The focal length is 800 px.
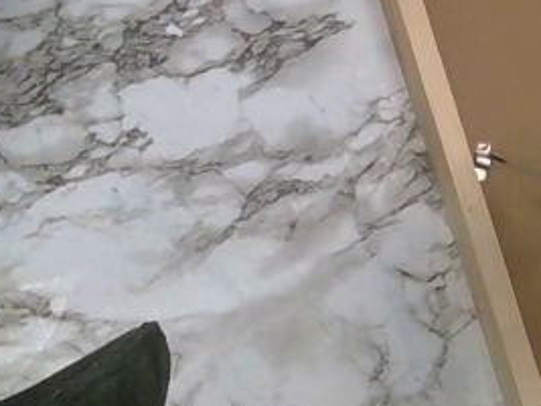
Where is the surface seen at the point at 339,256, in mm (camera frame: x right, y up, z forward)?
(36, -28, 406)

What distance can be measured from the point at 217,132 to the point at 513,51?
170mm

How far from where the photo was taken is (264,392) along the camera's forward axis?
38.7 cm

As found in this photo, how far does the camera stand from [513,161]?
42.1 cm

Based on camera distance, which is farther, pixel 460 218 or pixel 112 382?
pixel 460 218

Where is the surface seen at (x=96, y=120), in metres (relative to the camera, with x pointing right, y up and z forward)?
(-0.080, 0.038, 0.394)

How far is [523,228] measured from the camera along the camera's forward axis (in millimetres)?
416

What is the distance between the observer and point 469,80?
1.393ft

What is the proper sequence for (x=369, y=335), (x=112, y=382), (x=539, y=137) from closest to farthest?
(x=112, y=382) → (x=369, y=335) → (x=539, y=137)

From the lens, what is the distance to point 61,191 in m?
0.39

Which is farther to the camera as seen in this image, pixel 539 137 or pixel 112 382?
pixel 539 137

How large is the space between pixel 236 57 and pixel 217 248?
97 mm

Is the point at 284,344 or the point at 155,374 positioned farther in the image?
the point at 284,344

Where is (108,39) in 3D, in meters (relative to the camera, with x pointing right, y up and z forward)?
(-0.076, 0.078, 0.402)

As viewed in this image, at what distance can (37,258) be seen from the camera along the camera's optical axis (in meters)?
0.38

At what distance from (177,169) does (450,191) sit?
0.455ft

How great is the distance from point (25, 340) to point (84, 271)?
0.04 metres

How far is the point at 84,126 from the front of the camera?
1.289ft

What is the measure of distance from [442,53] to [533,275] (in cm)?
12.9

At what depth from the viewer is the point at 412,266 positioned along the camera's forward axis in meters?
0.41

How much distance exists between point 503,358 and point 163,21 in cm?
24.2

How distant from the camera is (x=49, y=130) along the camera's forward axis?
39.0cm

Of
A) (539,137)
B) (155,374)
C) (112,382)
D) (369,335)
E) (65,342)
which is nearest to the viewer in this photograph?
(112,382)
